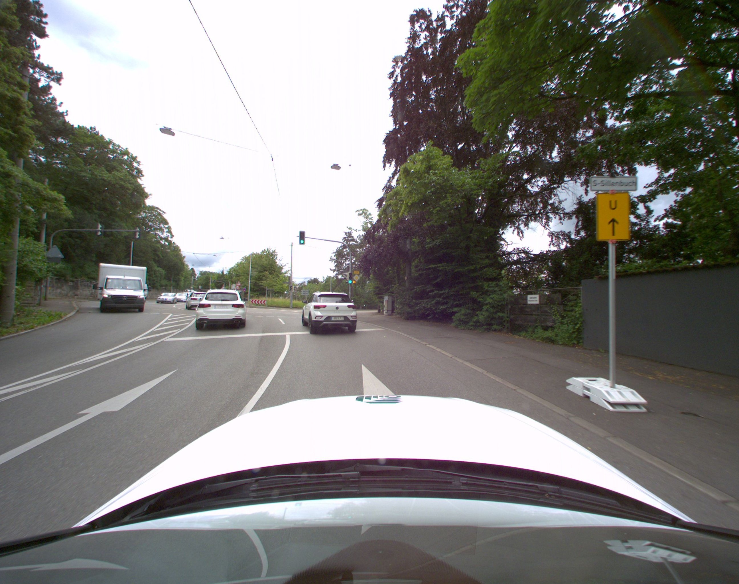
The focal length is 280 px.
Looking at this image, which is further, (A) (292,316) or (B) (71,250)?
(B) (71,250)

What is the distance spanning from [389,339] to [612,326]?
5.82m

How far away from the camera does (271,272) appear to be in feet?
180

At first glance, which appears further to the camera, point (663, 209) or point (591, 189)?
point (663, 209)

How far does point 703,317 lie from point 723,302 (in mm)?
385

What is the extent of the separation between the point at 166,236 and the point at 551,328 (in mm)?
97366

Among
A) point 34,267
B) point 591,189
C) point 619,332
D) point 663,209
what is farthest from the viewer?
point 34,267

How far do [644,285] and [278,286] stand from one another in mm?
56986

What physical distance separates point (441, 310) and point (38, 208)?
51.7 ft

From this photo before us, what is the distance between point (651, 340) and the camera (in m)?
5.92

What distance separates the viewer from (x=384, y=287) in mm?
21509

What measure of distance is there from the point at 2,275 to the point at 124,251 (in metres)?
43.4

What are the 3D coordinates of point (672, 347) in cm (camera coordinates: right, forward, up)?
(600, 557, -114)

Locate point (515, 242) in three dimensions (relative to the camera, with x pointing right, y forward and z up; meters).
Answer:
(11.00, 21.65, 3.69)

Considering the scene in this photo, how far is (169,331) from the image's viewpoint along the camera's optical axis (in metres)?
10.7

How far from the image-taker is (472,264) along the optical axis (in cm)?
1178

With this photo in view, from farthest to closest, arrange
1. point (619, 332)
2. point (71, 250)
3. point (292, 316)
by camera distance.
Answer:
point (71, 250)
point (292, 316)
point (619, 332)

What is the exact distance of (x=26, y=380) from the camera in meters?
5.14

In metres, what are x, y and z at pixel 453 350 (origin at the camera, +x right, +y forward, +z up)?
(2.03, 7.13, -1.53)

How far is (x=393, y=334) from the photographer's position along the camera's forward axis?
10032 mm

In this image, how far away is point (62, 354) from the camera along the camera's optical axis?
287 inches

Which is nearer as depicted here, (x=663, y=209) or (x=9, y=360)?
(x=9, y=360)

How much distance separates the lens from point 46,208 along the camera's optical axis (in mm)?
9139
